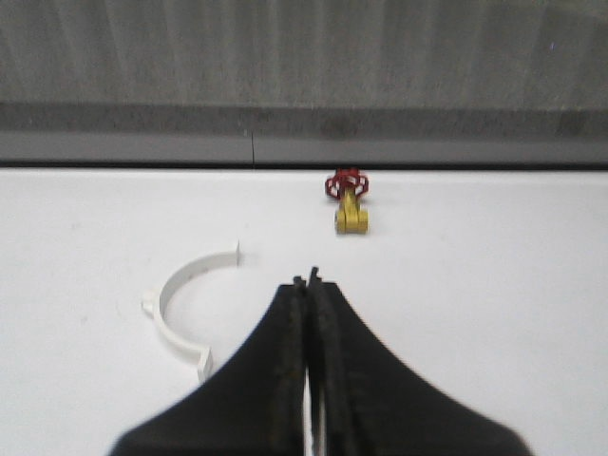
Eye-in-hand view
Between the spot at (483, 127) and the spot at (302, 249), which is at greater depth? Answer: The spot at (483, 127).
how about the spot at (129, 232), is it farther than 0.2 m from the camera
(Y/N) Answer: Y.
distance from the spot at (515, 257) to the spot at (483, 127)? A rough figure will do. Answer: 0.18 m.
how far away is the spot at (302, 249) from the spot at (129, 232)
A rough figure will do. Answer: 0.19 m.
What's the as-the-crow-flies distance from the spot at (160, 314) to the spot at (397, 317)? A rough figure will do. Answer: 0.21 m.
